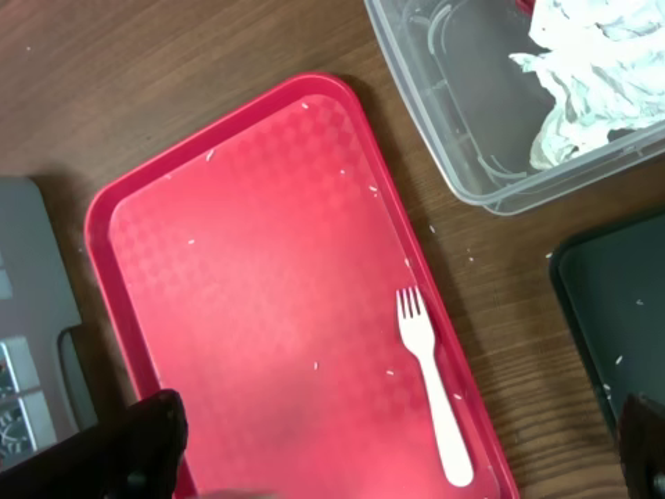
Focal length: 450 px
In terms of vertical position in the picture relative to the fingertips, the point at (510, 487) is further down.
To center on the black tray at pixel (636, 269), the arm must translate right.
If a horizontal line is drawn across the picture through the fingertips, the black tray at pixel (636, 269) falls above it.
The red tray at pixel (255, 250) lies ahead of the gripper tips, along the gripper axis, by 29 cm.
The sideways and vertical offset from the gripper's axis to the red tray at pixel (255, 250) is 13 cm left and 9 cm down.
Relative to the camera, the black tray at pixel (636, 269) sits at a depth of 32 cm.
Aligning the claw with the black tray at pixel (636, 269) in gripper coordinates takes 17 cm right and 8 cm down.
